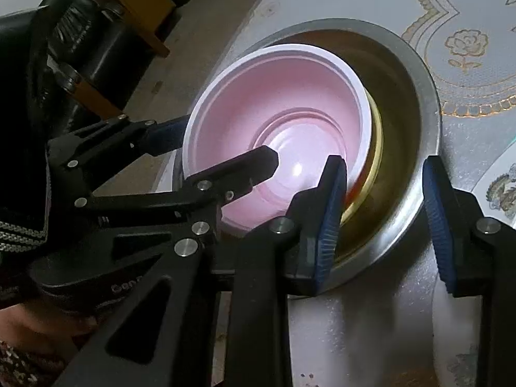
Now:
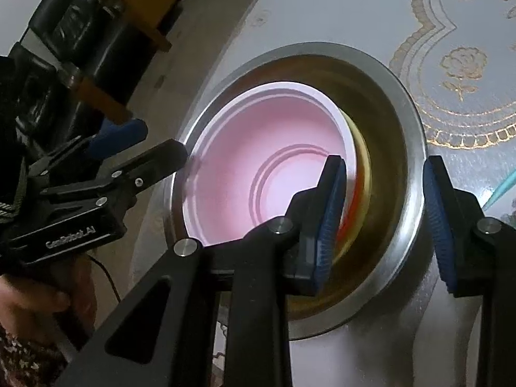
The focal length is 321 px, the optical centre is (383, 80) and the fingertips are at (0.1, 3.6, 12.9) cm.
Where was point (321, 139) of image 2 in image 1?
[330, 104]
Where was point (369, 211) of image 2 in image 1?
[377, 179]
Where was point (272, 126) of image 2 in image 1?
[278, 87]
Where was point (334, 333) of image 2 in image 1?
[328, 296]
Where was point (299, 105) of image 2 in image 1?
[310, 68]
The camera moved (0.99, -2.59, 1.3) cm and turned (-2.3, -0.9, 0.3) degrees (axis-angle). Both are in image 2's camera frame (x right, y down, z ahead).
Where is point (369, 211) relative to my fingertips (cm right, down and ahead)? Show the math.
Match in image 1: (377, 179)
Lens distortion: too large to triangulate
Depth ≈ 13.8 cm
Right of the camera ≈ -0.6 cm
Down from the camera ≈ 6.0 cm
Offset = (right, down, depth) - fingertips = (-0.6, 6.0, 13.8) - (0.1, 3.6, 12.9) = (-0.7, 2.4, 0.9) cm
Between the fingers? no
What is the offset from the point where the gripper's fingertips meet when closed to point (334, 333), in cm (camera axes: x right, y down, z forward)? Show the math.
Match in image 1: (328, 296)
Lens distortion: too large to triangulate
Depth ≈ 14.4 cm
Right of the camera ≈ -2.9 cm
Down from the camera ≈ 14.9 cm
Offset = (right, down, depth) - fingertips = (-2.9, 14.9, 14.4) - (0.1, 3.6, 12.9) = (-3.0, 11.3, 1.5) cm
Between the fingers? no
